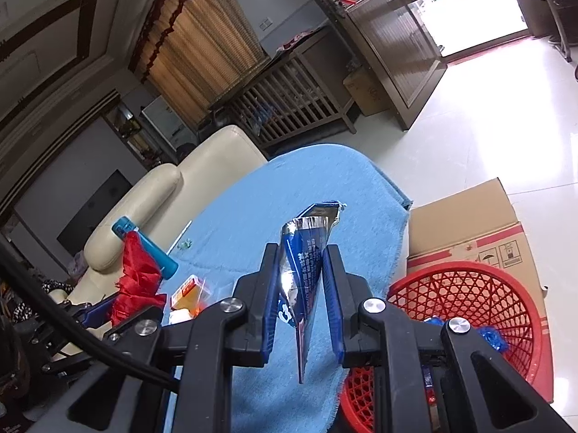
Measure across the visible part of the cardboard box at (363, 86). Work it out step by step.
Actual size ~ 39.8 cm
Opposite edges: (353, 71), (380, 111)
Size in pixels = sqrt((380 - 353)**2 + (111 - 71)**2) = 48 px
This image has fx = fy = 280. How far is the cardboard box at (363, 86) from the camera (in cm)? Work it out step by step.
Distance from the camera = focal length * actual size / size in pixels = 280 * 39.8 / 48 = 232.2 cm
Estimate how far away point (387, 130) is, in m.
1.943
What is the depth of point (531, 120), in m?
1.028
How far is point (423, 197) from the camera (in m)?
1.221
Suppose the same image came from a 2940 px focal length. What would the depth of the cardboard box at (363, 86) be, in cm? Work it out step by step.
Distance from the camera = focal length * actual size / size in pixels = 2940 * 39.8 / 48 = 2437.7 cm
